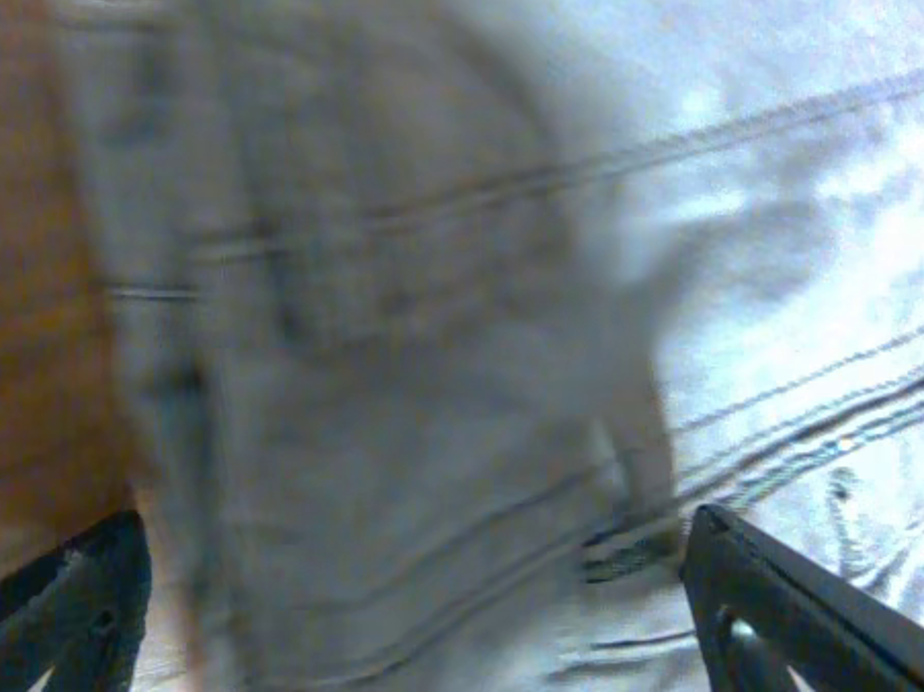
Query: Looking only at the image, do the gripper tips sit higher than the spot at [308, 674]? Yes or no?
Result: Yes.
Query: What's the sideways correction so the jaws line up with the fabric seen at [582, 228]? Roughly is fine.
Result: Right: 3 centimeters.
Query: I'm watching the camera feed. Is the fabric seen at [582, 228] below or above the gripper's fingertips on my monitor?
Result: Above.
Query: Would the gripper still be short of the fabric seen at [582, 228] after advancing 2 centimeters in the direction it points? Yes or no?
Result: Yes.
